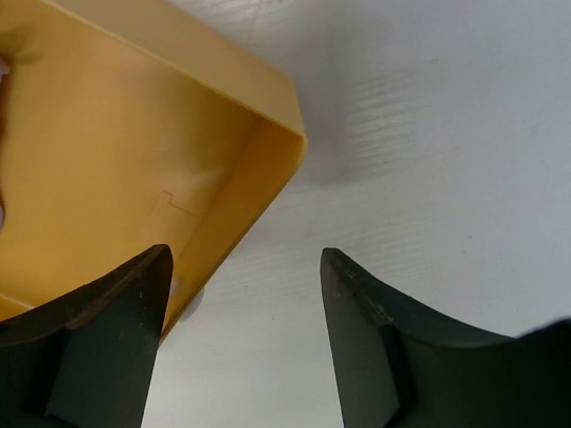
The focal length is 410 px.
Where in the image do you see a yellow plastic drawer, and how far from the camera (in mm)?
(120, 159), 167 mm

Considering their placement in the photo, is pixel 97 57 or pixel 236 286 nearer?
pixel 97 57

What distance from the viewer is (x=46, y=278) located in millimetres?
203

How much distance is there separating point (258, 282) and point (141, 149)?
0.09 m

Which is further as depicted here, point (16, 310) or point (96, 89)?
point (16, 310)

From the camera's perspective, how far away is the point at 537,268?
199 mm

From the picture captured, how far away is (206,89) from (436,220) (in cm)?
11.3

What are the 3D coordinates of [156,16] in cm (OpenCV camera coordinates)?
(-3.8, -5.8, 11.7)

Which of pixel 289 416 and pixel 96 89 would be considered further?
pixel 289 416

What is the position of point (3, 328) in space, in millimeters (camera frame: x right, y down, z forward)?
(-52, 21, 72)

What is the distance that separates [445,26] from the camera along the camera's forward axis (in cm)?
14.3

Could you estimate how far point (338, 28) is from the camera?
0.471 feet

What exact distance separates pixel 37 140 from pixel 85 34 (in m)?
0.05

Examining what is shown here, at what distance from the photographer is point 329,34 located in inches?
5.68

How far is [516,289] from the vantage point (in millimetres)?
206

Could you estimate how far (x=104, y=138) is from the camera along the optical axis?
0.532 feet

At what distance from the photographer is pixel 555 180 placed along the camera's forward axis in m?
0.17

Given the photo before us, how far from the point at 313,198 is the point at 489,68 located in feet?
0.27
